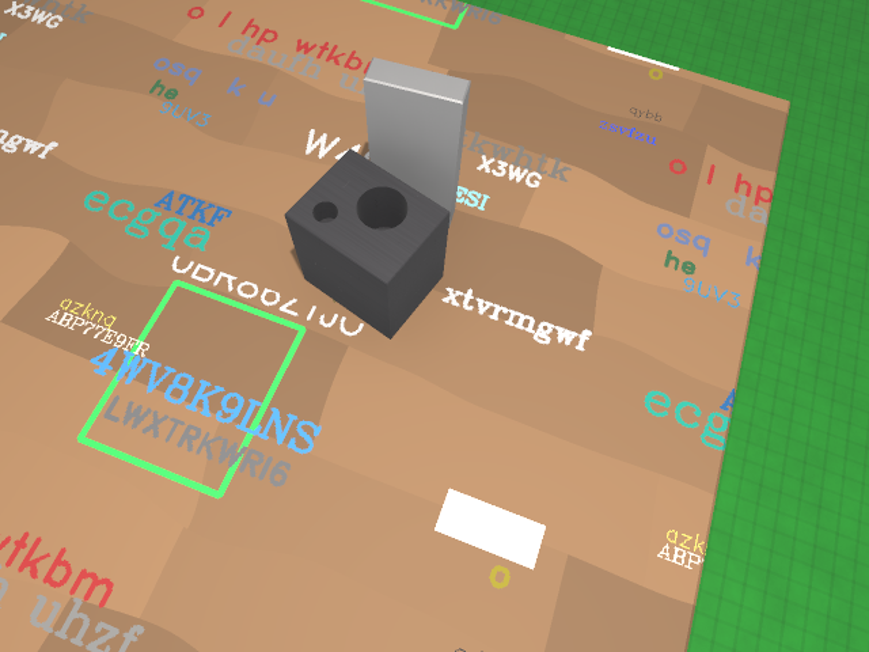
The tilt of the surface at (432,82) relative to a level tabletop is 0°.
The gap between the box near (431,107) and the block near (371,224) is 0.4 in.
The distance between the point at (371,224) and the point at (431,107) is 2.9 in.
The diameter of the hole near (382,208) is 1.0 in.
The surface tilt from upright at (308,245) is 0°.
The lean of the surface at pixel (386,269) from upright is 89°.
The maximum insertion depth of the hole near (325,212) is 0.6 in.
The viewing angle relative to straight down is 24°.
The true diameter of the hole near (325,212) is 0.5 in.
